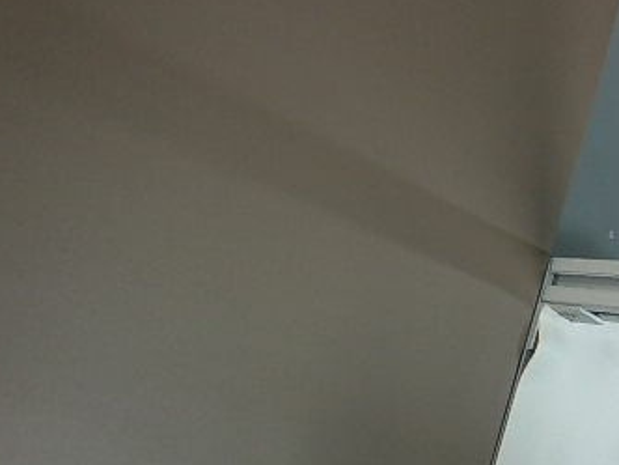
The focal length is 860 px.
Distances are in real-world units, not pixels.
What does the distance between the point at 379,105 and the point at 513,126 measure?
112 millimetres

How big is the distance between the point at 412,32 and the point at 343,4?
1.96 inches

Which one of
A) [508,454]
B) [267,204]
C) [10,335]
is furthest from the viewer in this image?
[508,454]

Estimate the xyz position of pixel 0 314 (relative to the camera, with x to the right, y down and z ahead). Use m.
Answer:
(-0.126, 0.034, 0.362)

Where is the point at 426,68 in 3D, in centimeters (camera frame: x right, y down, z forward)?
(6.7, -9.3, 49.2)

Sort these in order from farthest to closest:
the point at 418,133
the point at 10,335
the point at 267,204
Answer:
the point at 418,133, the point at 267,204, the point at 10,335

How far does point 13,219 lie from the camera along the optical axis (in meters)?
0.36

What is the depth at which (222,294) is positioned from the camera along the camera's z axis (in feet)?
1.39

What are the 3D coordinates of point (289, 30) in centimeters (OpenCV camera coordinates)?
(-0.9, -10.0, 43.7)

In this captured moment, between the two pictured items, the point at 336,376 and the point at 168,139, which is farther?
the point at 336,376

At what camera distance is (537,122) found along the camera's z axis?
552mm

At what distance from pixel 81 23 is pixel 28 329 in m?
0.13

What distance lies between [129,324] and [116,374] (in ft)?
0.08

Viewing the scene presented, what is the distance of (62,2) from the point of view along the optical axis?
0.37 m

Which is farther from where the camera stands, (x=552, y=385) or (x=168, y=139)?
(x=552, y=385)

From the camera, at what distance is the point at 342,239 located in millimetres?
463

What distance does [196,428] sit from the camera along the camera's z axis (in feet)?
1.38

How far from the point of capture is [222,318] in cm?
42.3

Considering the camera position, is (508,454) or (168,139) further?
(508,454)

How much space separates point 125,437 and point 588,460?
38.1 cm

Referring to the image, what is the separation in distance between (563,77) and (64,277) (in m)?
0.35

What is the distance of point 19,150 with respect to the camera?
14.28 inches

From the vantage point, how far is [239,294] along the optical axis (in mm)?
428
